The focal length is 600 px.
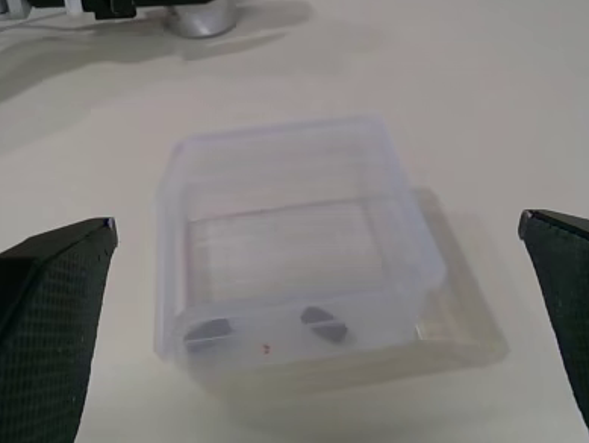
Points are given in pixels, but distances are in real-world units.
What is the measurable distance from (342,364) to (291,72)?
0.714ft

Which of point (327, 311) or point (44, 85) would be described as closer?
point (327, 311)

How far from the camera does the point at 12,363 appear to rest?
0.065 metres

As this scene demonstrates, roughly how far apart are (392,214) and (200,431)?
5.27 inches

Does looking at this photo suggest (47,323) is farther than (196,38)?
No

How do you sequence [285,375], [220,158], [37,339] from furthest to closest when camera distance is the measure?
1. [220,158]
2. [285,375]
3. [37,339]

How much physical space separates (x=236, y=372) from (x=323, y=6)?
0.316m

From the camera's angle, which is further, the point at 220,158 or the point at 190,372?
the point at 220,158

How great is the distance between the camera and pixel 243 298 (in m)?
0.264

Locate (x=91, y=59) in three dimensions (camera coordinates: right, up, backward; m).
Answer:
(-0.144, 0.114, -0.415)

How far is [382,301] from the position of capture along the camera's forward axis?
0.849 feet

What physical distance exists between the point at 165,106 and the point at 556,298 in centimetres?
31.1

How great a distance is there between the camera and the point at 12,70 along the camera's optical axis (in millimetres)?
412

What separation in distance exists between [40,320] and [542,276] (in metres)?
0.076

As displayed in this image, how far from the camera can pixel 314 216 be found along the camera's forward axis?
0.971ft

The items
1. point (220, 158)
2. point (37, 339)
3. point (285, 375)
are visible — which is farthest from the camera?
point (220, 158)

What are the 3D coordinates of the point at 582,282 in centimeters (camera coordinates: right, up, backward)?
(4.1, -0.9, -8.7)

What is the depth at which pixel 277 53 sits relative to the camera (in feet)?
1.344

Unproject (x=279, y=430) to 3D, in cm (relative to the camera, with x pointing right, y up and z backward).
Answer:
(-0.6, -7.5, -22.2)

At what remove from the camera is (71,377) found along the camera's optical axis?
8.2 cm

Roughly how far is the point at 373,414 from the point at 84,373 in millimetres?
156

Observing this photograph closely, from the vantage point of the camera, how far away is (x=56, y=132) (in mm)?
359

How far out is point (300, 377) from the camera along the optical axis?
0.776 ft
